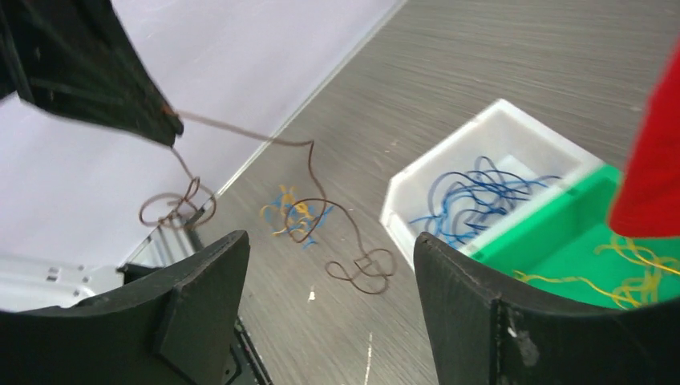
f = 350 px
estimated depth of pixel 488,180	15 inches
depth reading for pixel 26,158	22 inches
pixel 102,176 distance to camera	24 inches
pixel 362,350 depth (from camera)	15 inches
